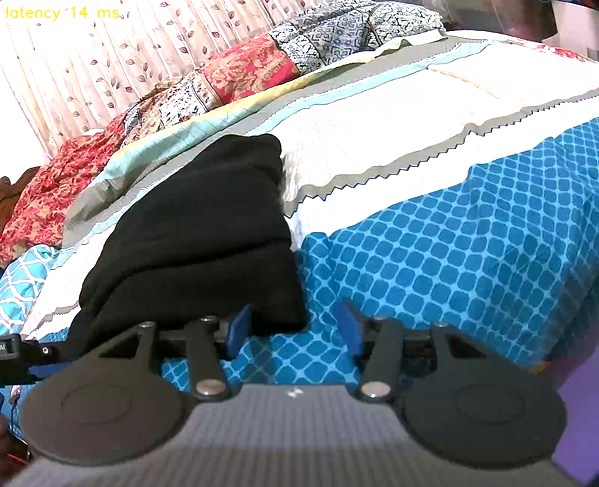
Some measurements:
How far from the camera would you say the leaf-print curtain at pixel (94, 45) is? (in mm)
891
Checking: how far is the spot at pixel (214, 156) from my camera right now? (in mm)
241
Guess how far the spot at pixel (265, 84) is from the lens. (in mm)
651
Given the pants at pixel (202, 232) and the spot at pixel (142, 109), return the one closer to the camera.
pants at pixel (202, 232)
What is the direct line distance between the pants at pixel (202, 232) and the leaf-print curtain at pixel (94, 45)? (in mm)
1570
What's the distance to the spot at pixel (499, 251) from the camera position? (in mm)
123
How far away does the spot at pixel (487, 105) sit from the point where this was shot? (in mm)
216
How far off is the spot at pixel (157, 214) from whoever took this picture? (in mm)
195
